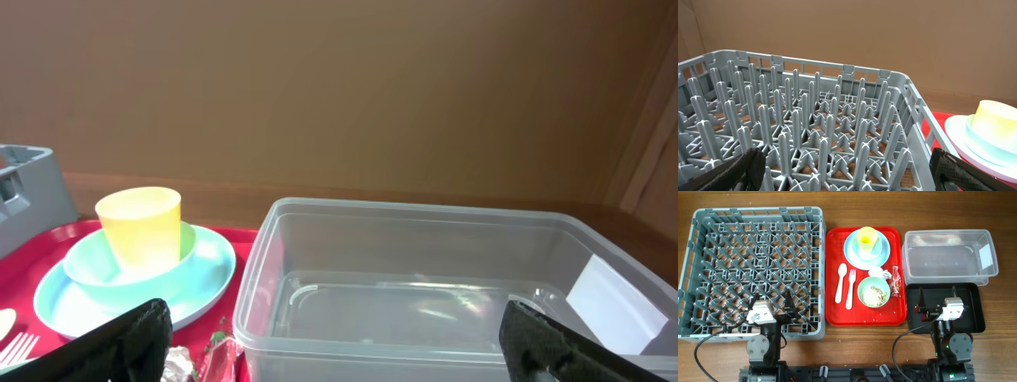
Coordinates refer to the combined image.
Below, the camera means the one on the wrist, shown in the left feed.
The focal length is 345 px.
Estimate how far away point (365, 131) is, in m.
0.588
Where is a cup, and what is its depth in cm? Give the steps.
Position in the image: (141, 227)
Edge pixels: (106, 236), (181, 228)
Span in pixels = √((181 − 106)² + (236 − 228)²) = 75 px
Actual span ≈ 6.9 cm
Distance = focal length × actual span / span in pixels = 345 × 6.9 / 75 = 31.7 cm
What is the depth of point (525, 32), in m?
0.518
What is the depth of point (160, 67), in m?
0.549
